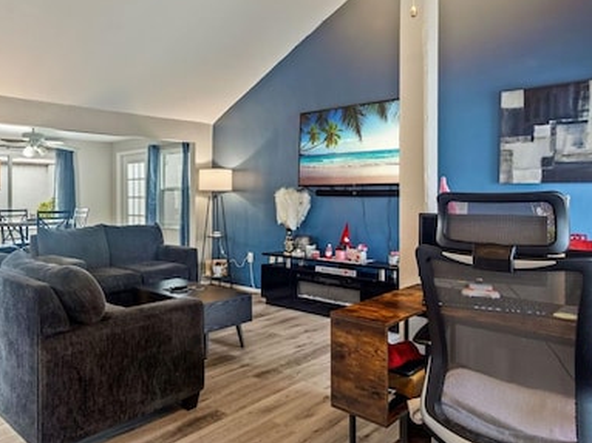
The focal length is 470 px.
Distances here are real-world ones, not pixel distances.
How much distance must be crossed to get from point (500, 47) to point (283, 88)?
2.45 m

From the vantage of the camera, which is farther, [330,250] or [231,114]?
[231,114]

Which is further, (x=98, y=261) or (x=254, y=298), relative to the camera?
(x=254, y=298)

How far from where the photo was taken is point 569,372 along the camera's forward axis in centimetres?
152

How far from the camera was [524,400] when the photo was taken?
5.22 ft

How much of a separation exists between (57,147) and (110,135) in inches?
127

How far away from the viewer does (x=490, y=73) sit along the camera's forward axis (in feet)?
14.1

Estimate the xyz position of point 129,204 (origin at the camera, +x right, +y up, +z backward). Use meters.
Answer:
(-3.23, 0.33, -8.64)

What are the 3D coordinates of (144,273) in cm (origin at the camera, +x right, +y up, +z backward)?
(-161, -55, -476)

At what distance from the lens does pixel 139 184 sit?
840cm

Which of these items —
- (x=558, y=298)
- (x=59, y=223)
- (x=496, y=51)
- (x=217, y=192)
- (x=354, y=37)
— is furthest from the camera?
(x=59, y=223)

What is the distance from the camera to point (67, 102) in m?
4.79

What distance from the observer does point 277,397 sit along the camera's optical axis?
3.00 metres

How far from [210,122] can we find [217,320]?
3.71 meters

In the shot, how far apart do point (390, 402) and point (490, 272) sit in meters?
0.80

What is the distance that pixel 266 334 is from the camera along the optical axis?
170 inches

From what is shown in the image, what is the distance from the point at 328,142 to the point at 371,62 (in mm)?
951

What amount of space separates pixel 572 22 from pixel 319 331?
3.26m

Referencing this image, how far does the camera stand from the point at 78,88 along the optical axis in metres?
4.62

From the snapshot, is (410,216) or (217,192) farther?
(217,192)

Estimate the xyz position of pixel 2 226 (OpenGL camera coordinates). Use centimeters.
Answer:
(-448, -7, -660)

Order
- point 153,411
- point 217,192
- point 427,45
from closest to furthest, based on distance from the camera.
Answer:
1. point 153,411
2. point 427,45
3. point 217,192

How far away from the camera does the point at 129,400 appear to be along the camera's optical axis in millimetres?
2373
